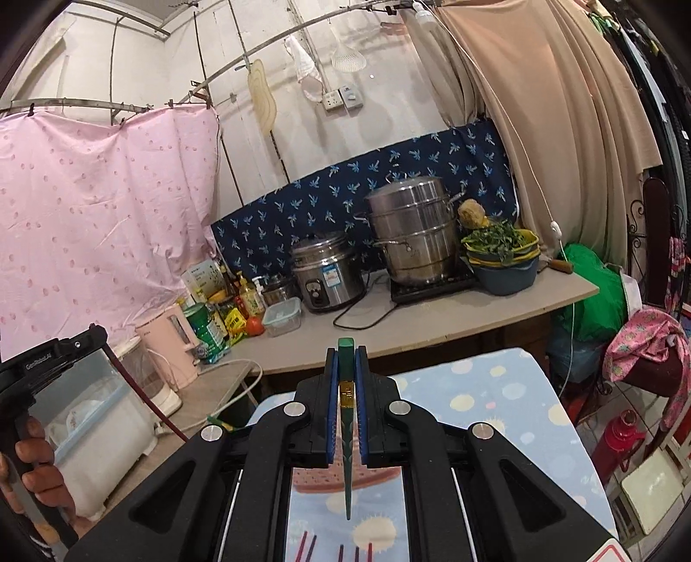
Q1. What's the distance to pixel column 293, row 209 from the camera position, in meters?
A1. The camera is separated from pixel column 293, row 209 by 1.151 m.

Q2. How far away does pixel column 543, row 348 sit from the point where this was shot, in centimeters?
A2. The depth of pixel column 543, row 348 is 72.4 cm.

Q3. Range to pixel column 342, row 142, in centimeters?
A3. From the viewpoint of this photo, pixel column 342, row 142 is 111.5 cm away.

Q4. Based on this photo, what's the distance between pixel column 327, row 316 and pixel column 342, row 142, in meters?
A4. In the real scene, pixel column 327, row 316 and pixel column 342, row 142 are separated by 0.801 m, point to point.

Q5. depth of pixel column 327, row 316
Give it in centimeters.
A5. From where the picture was taken, pixel column 327, row 316 is about 96.6 cm away.

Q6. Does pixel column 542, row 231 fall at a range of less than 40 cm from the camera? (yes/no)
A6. no

